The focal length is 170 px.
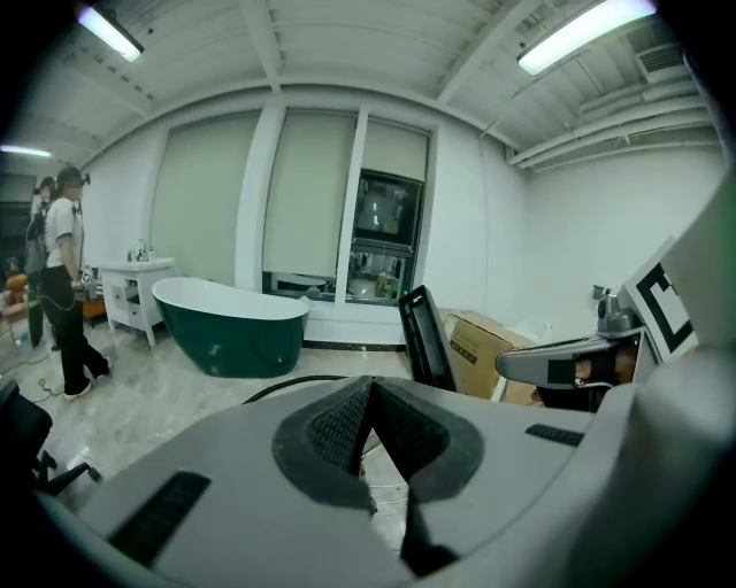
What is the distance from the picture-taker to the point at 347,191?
4.831 feet

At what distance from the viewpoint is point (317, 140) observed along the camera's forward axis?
4.712 feet

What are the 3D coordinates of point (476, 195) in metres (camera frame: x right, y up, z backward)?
(1.213, 1.092, -1.655)

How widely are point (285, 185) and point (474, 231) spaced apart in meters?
2.067

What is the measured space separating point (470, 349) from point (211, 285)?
2047mm

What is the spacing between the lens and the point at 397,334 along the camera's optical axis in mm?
1787

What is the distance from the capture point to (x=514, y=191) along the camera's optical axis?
1.720 m

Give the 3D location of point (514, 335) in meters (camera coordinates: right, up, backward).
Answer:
(0.783, -0.245, -0.768)

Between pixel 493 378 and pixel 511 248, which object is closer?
pixel 493 378

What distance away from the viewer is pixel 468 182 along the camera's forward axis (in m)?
1.614

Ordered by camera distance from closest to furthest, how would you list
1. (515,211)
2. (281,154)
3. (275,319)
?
(275,319)
(281,154)
(515,211)

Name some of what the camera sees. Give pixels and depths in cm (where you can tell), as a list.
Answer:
- green bathtub (229,329): 90.9 cm
- standing person (63,286)

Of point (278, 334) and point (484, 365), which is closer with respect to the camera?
point (484, 365)

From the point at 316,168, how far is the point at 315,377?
1949 mm

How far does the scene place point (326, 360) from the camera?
1.516 meters

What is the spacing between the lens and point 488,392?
680 millimetres

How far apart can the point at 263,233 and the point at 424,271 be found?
1678mm

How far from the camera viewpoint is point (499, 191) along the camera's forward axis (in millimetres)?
1692
